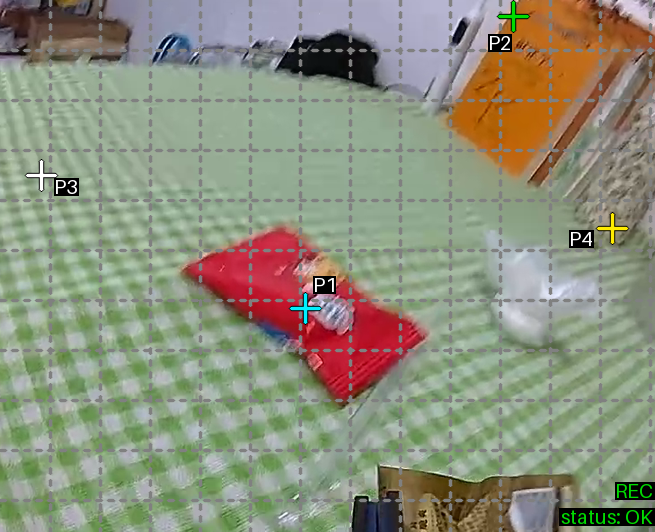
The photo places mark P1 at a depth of 25.5 centimeters.
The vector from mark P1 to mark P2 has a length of 55.5 centimeters.
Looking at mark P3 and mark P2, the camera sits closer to mark P3.
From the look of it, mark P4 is 55.9 centimeters from the camera.
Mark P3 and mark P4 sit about 55.0 centimeters from each other.
